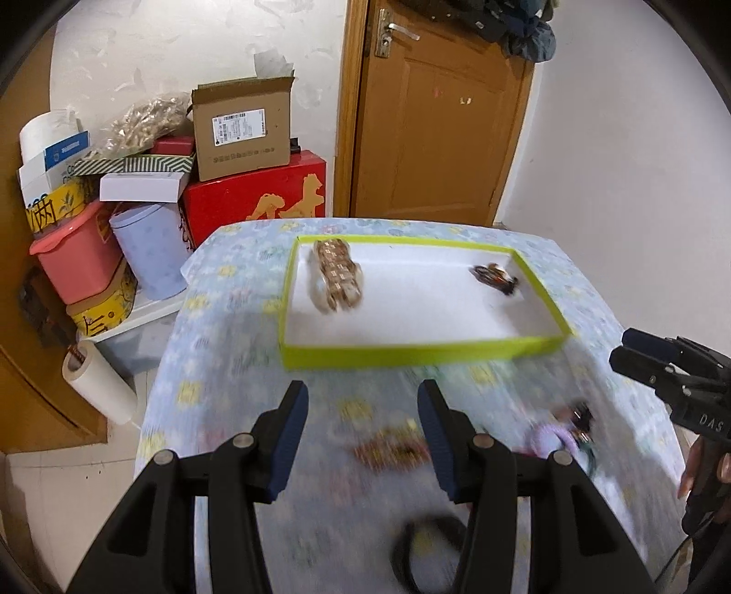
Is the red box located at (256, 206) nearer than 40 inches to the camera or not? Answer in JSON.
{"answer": true}
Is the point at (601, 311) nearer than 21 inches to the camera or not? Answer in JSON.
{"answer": true}
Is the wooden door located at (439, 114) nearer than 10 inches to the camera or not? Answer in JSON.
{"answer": false}
